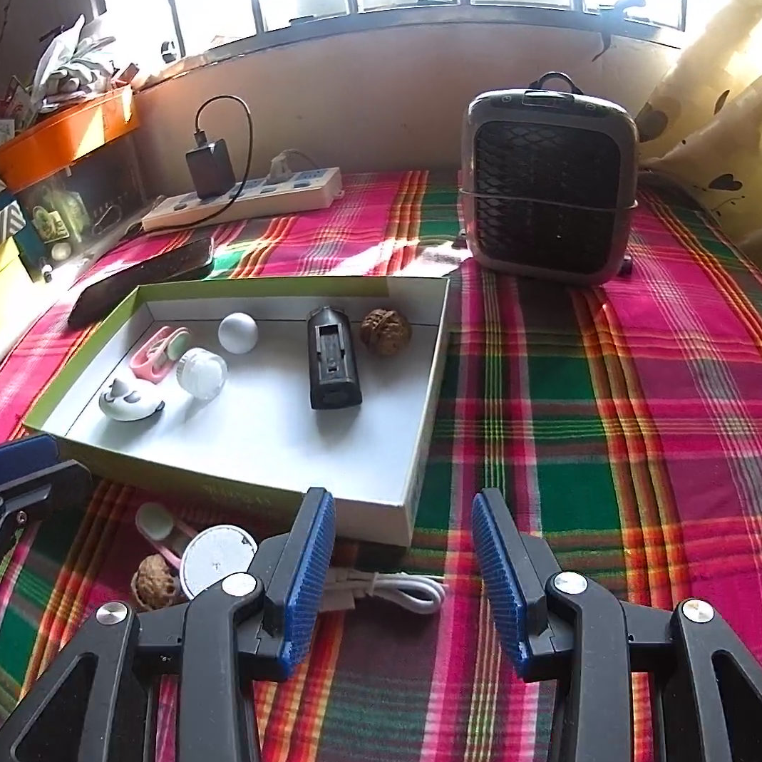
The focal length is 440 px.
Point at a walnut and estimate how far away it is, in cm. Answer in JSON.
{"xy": [385, 331], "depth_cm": 23.7}
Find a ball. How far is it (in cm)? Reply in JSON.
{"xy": [238, 331], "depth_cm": 25.6}
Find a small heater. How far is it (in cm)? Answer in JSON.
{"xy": [547, 160], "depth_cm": 23.3}
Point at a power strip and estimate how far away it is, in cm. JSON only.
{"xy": [309, 189], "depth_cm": 42.3}
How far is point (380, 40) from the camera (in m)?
0.42
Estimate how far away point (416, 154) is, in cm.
51.7
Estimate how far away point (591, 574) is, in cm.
15.4
